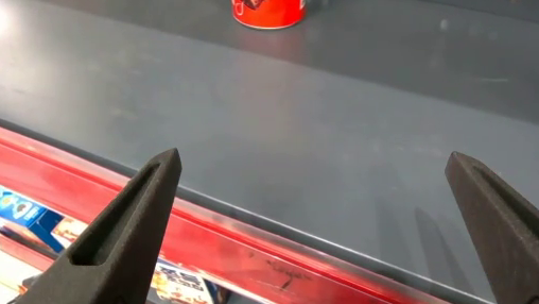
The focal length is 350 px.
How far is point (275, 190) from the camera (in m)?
0.224
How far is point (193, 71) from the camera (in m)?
0.298
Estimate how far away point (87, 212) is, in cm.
25.2
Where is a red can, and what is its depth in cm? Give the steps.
Position in the image: (267, 1)
Edge pixels: (232, 4), (303, 4)
Apparent size = 303 - 232 = 71 px
Actual size ~ 7.0 cm
Distance from the camera = focal length * actual size / apparent size = 350 * 7.0 / 71 = 34.5 cm
